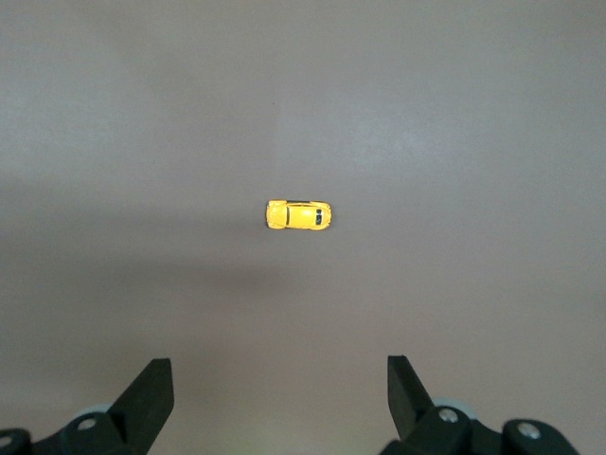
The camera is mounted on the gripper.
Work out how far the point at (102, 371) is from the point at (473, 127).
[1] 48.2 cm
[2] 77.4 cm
[2]
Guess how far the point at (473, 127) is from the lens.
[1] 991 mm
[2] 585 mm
[2]
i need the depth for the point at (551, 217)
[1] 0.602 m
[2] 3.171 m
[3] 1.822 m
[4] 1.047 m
[1]
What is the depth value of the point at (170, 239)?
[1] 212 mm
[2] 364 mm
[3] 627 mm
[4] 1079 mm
[3]
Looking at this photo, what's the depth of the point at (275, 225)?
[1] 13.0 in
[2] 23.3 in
[2]
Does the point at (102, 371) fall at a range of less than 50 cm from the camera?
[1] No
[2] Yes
[1]
